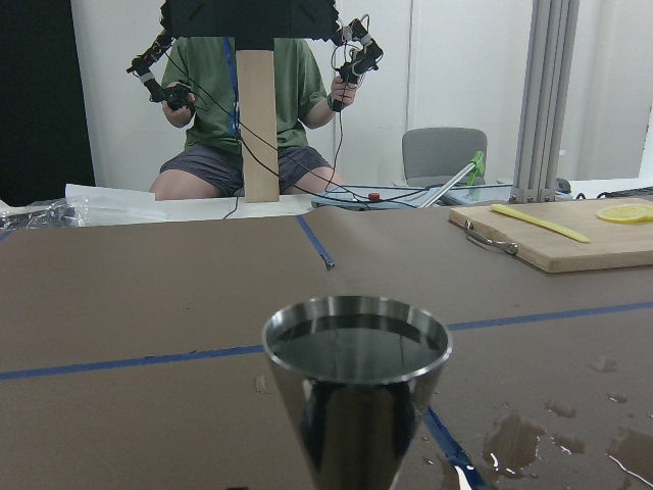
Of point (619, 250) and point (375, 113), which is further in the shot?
point (375, 113)

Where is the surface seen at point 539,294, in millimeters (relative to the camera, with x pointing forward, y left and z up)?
(435, -195, -43)

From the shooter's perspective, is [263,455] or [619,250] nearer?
[263,455]

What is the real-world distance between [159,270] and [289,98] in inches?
52.87

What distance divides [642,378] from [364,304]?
0.258 metres

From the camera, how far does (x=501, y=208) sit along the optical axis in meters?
0.659

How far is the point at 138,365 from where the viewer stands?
12.84 inches

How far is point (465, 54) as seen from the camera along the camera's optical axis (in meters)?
2.667

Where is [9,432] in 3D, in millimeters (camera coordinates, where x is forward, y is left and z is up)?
(261, 176, -102)

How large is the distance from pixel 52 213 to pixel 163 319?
66.1cm

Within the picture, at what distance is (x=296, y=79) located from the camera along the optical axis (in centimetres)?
173.2

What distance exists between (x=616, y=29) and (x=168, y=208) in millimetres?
2395

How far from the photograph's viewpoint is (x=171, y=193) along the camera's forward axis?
4.667ft

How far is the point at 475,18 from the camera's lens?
8.614 ft

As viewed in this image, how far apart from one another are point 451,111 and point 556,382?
8.712 ft

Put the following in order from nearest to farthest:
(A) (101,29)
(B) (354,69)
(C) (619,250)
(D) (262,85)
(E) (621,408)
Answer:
(E) (621,408)
(C) (619,250)
(D) (262,85)
(B) (354,69)
(A) (101,29)

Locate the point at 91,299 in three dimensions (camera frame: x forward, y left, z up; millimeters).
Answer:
(433, 215, -47)

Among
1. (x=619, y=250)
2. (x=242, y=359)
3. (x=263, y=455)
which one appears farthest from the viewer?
(x=619, y=250)

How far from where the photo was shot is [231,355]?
33.7 cm

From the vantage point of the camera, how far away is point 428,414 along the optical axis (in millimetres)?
273

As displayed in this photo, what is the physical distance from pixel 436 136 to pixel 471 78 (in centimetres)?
59.0

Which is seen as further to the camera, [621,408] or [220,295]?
[220,295]

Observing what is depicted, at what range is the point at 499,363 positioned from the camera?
1.059ft
